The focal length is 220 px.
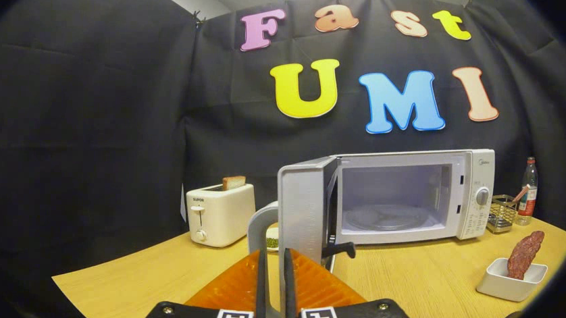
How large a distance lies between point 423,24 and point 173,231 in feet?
5.582

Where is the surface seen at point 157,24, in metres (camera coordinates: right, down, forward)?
(-0.619, -0.791, 0.781)

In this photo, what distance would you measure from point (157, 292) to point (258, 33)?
1.255 metres

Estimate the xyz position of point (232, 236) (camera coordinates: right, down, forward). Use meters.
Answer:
(-0.125, 0.224, 0.515)

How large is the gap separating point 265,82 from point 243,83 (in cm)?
10.8

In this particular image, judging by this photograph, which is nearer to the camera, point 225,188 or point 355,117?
point 225,188

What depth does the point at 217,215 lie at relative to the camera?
19.21 inches

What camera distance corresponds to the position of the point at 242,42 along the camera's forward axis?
39.43 inches

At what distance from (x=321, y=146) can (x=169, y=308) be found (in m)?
0.847

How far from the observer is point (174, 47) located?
905 millimetres

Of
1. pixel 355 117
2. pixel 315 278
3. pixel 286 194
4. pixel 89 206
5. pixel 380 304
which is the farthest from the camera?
pixel 355 117

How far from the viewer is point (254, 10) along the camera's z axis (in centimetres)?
101.2

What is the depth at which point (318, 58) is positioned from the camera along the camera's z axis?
2.966 feet

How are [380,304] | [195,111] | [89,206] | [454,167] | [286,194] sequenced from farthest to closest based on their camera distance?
[195,111] → [89,206] → [454,167] → [286,194] → [380,304]

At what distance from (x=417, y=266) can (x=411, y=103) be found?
721mm

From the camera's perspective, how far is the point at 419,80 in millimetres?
754

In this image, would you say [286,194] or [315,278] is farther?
[286,194]

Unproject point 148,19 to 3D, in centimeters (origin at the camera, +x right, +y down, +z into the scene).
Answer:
(-64.4, -79.4, 71.6)

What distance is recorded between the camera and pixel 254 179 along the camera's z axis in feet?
3.022

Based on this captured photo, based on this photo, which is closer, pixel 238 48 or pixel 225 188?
pixel 225 188

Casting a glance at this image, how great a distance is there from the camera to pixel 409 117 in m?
0.771

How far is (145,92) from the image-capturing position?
77.4 cm

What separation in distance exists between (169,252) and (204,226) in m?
0.120
